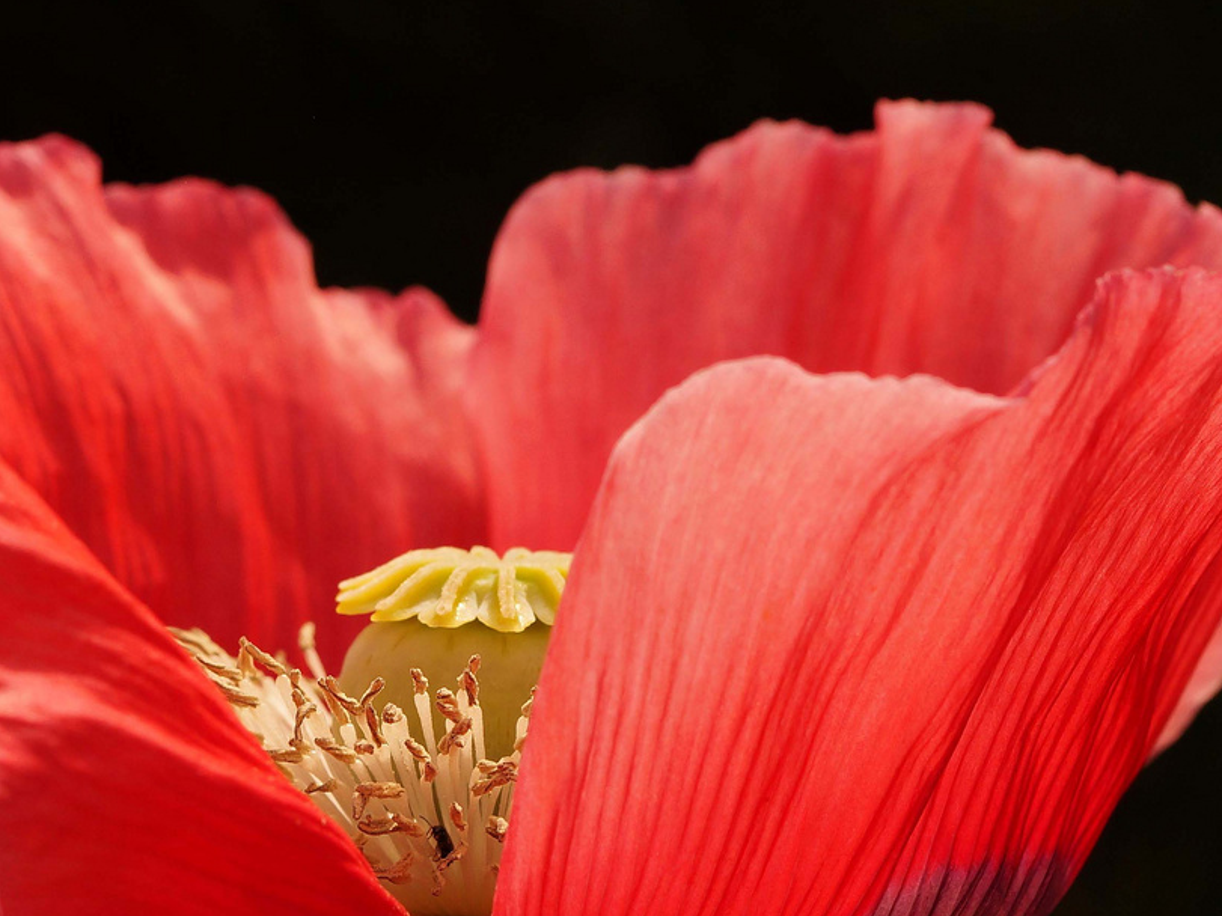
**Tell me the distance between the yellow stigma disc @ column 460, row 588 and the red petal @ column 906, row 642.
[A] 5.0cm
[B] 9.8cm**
[A] 5.0cm

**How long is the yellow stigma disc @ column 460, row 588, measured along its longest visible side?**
1.3cm

